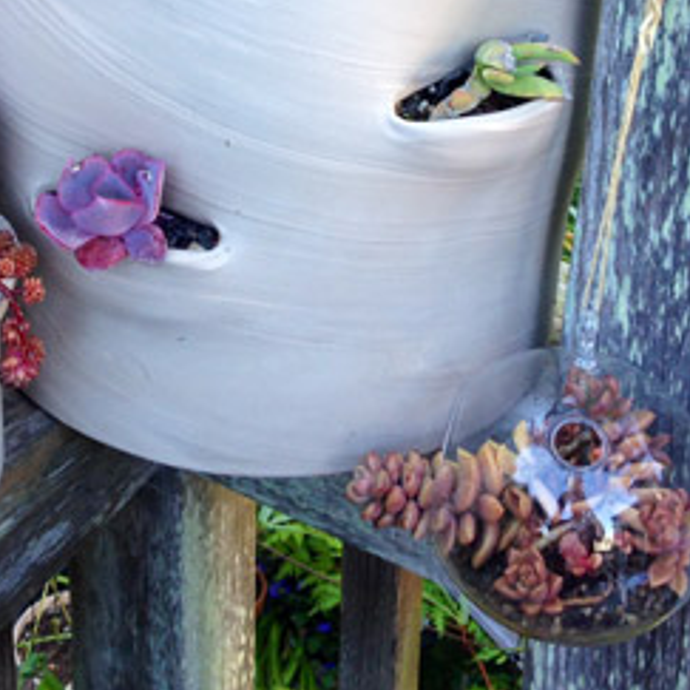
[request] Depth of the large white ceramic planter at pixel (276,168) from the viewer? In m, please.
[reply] 0.815 meters
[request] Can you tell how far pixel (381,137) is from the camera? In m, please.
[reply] 0.807 meters
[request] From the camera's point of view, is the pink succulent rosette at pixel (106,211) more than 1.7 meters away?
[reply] No
